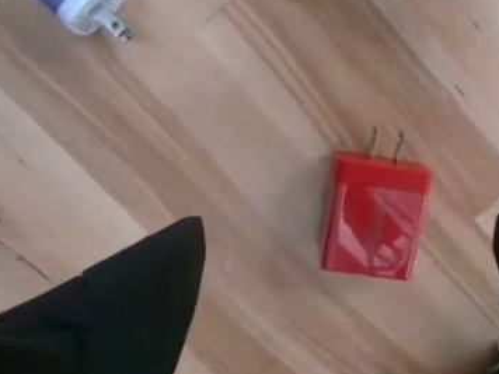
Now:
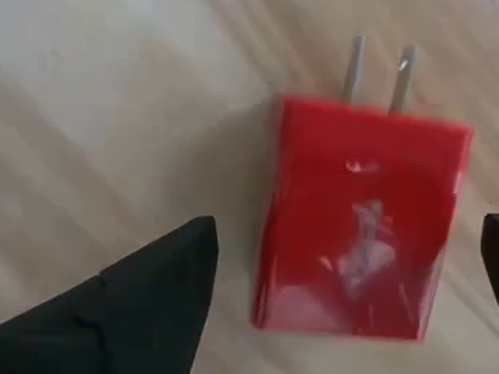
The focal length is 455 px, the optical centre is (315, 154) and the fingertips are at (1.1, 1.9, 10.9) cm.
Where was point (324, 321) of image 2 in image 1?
[357, 268]
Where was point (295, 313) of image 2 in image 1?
[345, 261]
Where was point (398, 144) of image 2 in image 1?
[394, 182]
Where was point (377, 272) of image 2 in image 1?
[386, 245]
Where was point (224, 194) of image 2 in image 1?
[306, 206]
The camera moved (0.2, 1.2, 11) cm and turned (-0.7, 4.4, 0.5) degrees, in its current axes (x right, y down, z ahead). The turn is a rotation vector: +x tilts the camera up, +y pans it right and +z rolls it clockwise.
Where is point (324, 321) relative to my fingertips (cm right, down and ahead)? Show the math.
Match in image 1: (357, 268)
Lens distortion: small
Without the rotation = (357, 268) rotated by (0.7, -4.4, -0.5) degrees = (323, 261)
Shift in y = 261 - 321 = -60 px
Pixels from centre = 261 - 154 = 107 px
Depth = (focal length × move down - pixels from centre × move ahead) / shift = (455 × 1.2 - 107 × 11) / (-60) = (546 - 1177) / (-60) = -631 / (-60) = 10.5 cm
Right of the camera = (x - centre x) × depth / focal length = (324 - 315) × 10.5 / 455 = 0.2 cm
Down from the camera = (y - centre y) × depth / focal length = (321 - 154) × 10.5 / 455 = 3.9 cm
Offset = (right, down, depth) - fingertips = (0.2, 3.9, 10.5) - (1.1, 1.9, 10.9) = (-0.9, 2.0, -0.4) cm
Between the fingers? no
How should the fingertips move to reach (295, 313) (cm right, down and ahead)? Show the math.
Match in image 1: (345, 261)
Lens distortion: small
Without the rotation = (345, 261) rotated by (0.7, -4.4, -0.5) degrees = (311, 255)
Shift in y = 255 - 313 = -58 px
Pixels from centre = 255 - 154 = 101 px
Depth = (focal length × move down - pixels from centre × move ahead) / shift = (455 × 1.2 - 101 × 11) / (-58) = (546 - 1111) / (-58) = -565 / (-58) = 9.7 cm
Right of the camera = (x - centre x) × depth / focal length = (295 - 315) × 9.7 / 455 = -0.4 cm
Down from the camera = (y - centre y) × depth / focal length = (313 - 154) × 9.7 / 455 = 3.4 cm
Offset = (right, down, depth) - fingertips = (-0.4, 3.4, 9.7) - (1.1, 1.9, 10.9) = (-1.5, 1.5, -1.2) cm
Between the fingers? maybe
